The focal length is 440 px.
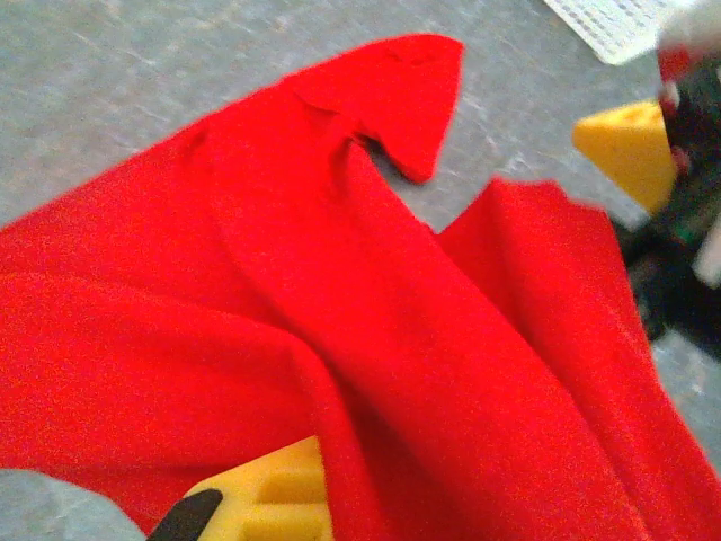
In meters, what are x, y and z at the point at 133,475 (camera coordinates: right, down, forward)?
(-0.135, 0.124, 0.267)

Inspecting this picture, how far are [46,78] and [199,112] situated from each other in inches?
4.54

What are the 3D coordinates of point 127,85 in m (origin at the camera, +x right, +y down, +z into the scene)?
(-0.181, -0.149, 0.350)

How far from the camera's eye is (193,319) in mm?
278

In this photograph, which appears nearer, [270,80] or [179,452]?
[179,452]

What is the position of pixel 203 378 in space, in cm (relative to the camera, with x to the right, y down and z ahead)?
(-9.3, 6.5, 27.1)

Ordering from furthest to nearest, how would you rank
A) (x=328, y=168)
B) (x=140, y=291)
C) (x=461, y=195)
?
1. (x=461, y=195)
2. (x=328, y=168)
3. (x=140, y=291)

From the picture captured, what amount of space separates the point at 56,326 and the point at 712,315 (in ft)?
1.105

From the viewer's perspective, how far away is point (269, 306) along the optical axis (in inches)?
11.62

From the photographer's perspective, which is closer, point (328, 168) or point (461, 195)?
point (328, 168)

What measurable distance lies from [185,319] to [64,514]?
14.1cm

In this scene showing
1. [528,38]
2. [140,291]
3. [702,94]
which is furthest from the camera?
[528,38]

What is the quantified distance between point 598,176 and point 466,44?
0.181 meters

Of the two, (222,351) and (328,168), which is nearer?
(222,351)

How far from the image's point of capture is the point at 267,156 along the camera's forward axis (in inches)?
13.94

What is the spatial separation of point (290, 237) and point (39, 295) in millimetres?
166

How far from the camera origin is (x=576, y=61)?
0.454 m

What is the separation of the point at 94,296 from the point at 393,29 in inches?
13.62

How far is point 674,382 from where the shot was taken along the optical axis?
15.06 inches

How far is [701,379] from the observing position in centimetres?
38.9

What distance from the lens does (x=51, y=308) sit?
11.05 inches

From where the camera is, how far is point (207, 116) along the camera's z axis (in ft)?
1.165

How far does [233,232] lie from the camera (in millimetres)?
322
